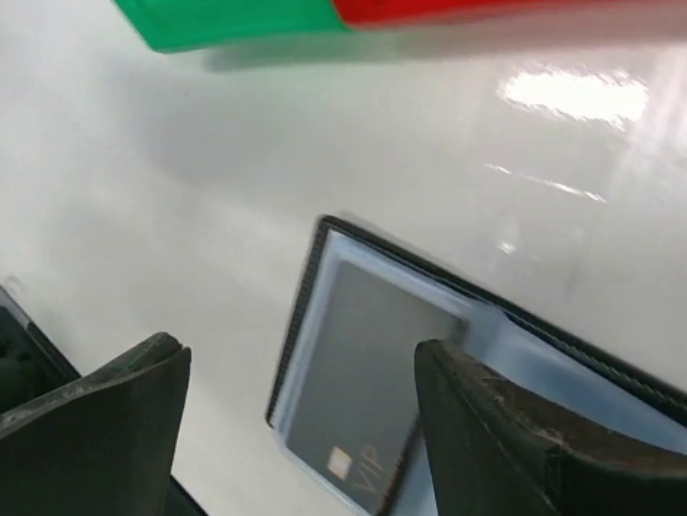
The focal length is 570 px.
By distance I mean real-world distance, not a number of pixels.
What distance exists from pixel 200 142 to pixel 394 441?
0.180m

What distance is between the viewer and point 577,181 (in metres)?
0.175

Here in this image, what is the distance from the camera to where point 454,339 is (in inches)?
7.44

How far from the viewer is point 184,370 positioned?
147 millimetres

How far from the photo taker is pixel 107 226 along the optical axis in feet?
1.179

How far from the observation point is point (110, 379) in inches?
4.05

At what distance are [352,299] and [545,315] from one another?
0.068 metres

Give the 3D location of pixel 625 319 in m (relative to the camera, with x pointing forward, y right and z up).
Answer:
(0.166, 0.081, -0.018)

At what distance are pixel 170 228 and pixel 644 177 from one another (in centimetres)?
23.5

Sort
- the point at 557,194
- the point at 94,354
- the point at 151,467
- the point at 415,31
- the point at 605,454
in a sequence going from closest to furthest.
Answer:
the point at 605,454, the point at 151,467, the point at 557,194, the point at 415,31, the point at 94,354

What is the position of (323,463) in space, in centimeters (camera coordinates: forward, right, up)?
(22.3, -0.8, -8.2)

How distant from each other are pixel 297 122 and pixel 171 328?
142 mm

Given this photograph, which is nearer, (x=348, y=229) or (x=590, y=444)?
(x=590, y=444)

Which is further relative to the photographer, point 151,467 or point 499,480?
point 151,467

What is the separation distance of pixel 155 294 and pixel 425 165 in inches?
7.47

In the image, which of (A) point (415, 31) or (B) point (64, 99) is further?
(B) point (64, 99)

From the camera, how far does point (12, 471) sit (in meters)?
0.061

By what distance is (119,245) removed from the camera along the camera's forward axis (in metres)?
0.350

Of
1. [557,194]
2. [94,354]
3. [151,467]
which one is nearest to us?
[151,467]

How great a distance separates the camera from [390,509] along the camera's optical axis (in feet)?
0.673

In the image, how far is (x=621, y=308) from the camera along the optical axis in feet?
0.548

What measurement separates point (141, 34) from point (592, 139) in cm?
19.8

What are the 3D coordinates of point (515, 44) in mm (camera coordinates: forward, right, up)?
(187, 55, 68)
